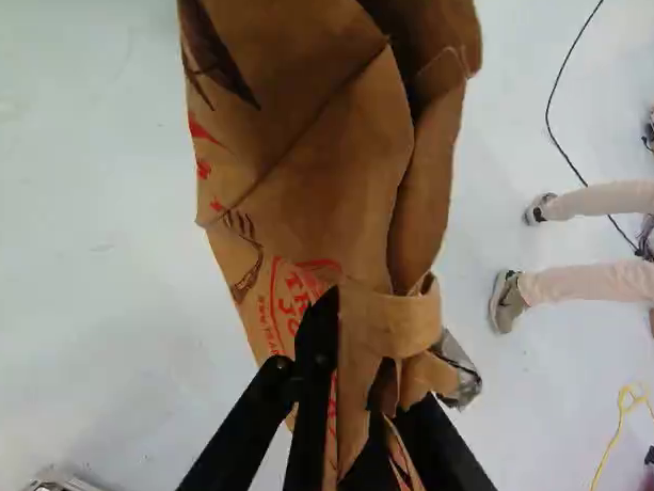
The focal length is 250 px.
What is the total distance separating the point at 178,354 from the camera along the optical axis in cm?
73.9

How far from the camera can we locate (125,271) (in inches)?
29.29

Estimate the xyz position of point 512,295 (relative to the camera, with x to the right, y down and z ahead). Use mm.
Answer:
(827, 220, 1091)

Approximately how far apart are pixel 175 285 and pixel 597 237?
2202 mm

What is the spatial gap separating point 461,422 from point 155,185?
4.536 ft

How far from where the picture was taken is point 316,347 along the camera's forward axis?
0.434 ft

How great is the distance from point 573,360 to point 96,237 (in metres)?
2.061

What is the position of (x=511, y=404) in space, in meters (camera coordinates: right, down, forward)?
(0.808, 0.694, 1.041)

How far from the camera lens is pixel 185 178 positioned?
0.830m

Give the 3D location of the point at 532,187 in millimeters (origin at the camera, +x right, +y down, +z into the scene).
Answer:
(1103, -313, 1332)

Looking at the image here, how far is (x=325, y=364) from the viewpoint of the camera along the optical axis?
123 mm

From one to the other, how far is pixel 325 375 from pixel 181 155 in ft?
3.019

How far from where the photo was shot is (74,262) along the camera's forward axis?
0.715 metres

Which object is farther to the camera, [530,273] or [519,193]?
[519,193]

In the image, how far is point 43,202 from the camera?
28.27 inches

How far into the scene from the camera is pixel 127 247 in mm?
757

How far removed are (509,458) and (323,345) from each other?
143.3cm

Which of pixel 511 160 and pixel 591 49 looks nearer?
pixel 511 160

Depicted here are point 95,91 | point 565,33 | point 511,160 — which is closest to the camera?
point 95,91

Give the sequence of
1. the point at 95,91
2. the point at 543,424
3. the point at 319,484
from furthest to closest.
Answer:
1. the point at 543,424
2. the point at 95,91
3. the point at 319,484

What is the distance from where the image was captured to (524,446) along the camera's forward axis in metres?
1.019

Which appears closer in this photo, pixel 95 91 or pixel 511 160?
pixel 95 91

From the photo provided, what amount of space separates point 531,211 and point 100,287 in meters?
1.796
